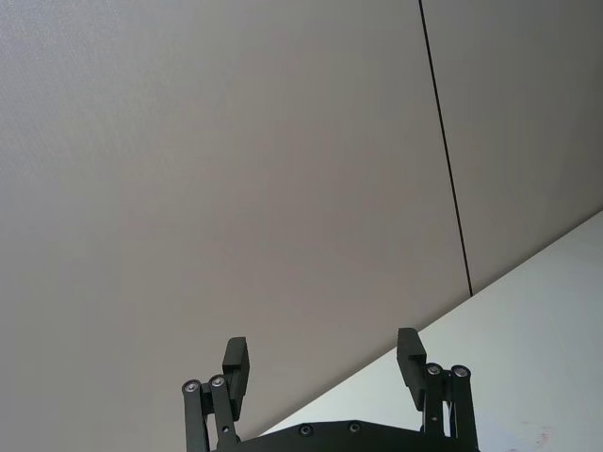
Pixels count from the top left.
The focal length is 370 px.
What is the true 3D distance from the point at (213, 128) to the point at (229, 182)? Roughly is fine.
Estimated: 2 in.
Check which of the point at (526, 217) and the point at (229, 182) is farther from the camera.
The point at (526, 217) is the more distant one.
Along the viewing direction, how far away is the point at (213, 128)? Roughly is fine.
The depth is 13 in.
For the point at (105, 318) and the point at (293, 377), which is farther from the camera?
I'd go with the point at (293, 377).
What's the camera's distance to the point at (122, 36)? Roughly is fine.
The point at (122, 36) sits about 11 in away.
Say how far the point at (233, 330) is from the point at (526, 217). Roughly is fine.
Looks like 18 in.
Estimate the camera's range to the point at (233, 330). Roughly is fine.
The camera is 14 in from the point at (233, 330).
